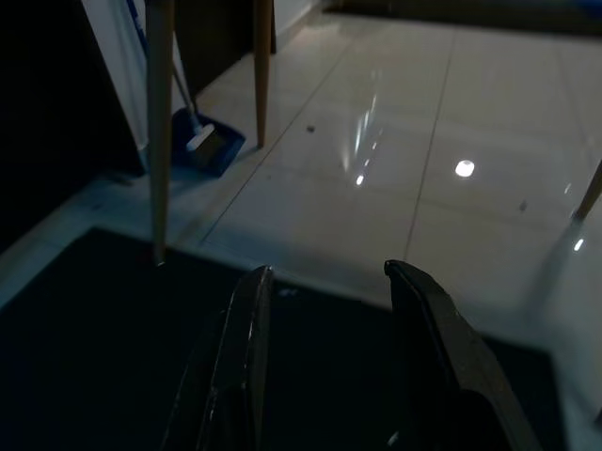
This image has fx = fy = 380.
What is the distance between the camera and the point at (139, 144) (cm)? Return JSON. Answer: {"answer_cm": 130.5}
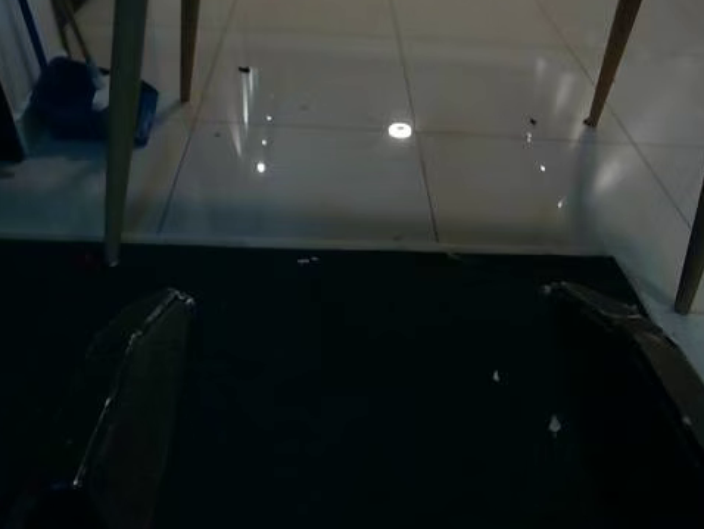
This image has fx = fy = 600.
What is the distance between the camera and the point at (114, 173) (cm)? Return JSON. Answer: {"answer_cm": 99.7}
